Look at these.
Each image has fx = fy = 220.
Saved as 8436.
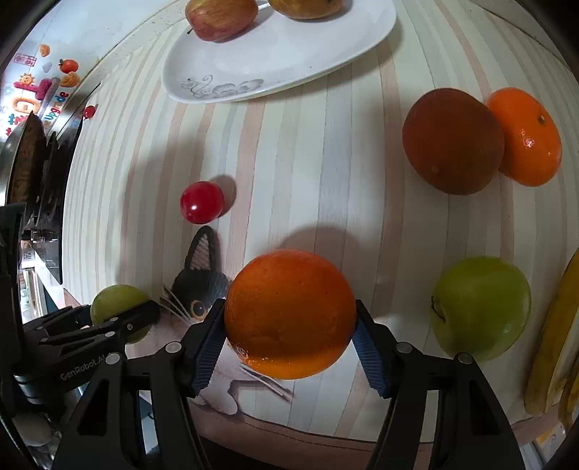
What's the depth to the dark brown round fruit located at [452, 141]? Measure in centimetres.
6.7
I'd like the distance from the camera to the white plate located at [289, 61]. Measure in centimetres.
12.5
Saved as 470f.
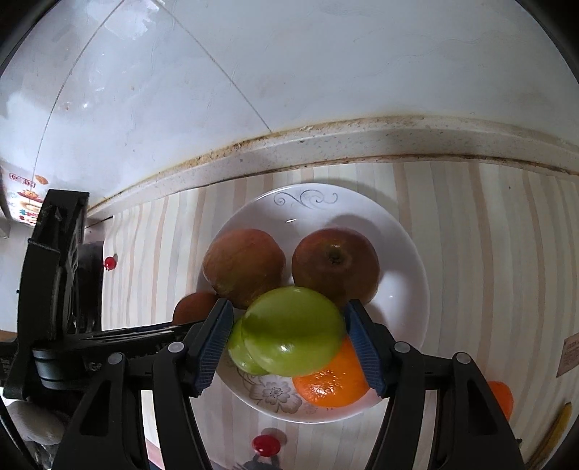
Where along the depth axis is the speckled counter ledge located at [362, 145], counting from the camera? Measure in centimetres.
17.7
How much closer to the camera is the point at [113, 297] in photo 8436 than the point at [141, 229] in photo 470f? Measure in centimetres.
19.1
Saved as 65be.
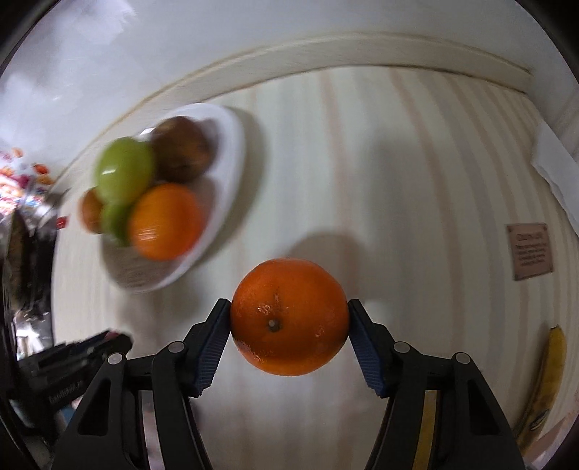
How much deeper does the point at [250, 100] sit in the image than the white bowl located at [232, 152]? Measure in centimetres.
2.8
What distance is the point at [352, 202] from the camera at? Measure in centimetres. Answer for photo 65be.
14.3
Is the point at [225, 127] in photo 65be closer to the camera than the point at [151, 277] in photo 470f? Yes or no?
Yes.
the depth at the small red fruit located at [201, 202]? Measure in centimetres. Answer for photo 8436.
13.0
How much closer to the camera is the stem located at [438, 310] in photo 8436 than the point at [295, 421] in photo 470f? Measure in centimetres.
6.4
